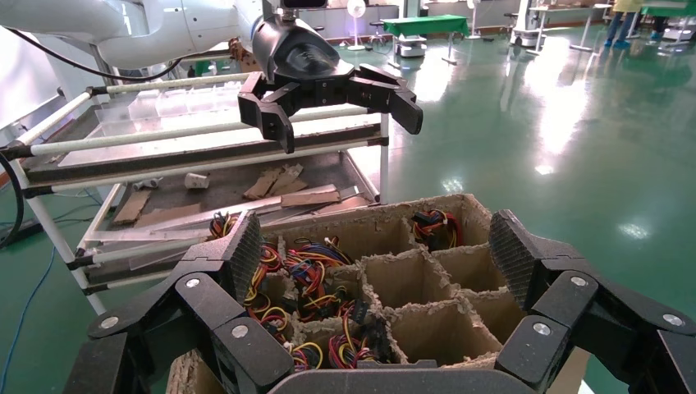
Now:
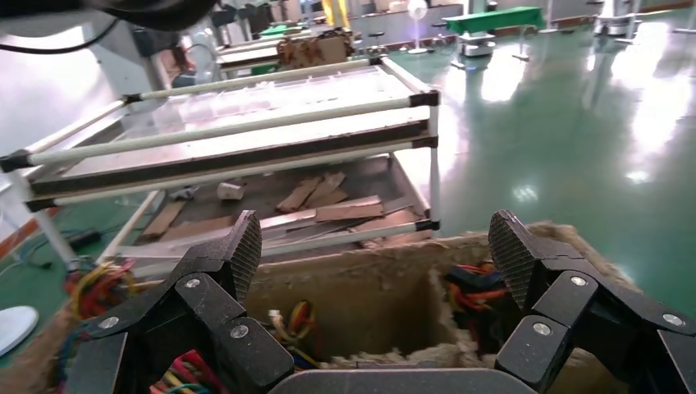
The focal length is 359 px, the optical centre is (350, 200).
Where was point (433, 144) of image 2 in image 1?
[384, 143]
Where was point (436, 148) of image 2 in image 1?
[386, 146]
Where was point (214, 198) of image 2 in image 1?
[181, 187]
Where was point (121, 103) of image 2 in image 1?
[87, 95]
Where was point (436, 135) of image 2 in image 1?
[386, 135]
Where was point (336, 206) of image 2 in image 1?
[298, 193]
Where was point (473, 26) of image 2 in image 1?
[408, 30]
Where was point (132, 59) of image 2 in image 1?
[81, 47]
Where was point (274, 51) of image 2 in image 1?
[226, 46]
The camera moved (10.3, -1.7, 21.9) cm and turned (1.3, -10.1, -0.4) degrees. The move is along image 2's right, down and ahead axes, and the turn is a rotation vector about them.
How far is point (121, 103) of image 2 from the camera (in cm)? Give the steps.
In image 1: (87, 95)
Lens distortion: small
With the camera's turn undone = (87, 95) rotated by (-1.3, 10.1, 0.4) degrees = (176, 112)
Disparity in x = 176 − 121 = 55 px
Pixels from centre = 176 − 350 = -174 px
Depth = (focal length × move right − pixels from centre × move ahead) / disparity = (359 × 10.3 − (-174) × 21.9) / 55 = (3697.7 − (-3810.6)) / 55 = 7508.3 / 55 = 136.5 cm
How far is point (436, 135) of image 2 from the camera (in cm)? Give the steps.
In image 1: (386, 135)
Lens distortion: small
With the camera's turn undone = (386, 135) rotated by (-1.3, 10.1, 0.4) degrees = (452, 142)
Disparity in x = 452 − 436 = 16 px
Pixels from centre = 452 − 350 = 102 px
Depth = (focal length × move right − pixels from centre × move ahead) / disparity = (359 × 10.3 − 102 × 21.9) / 16 = (3697.7 − 2233.8) / 16 = 1463.9 / 16 = 91.5 cm
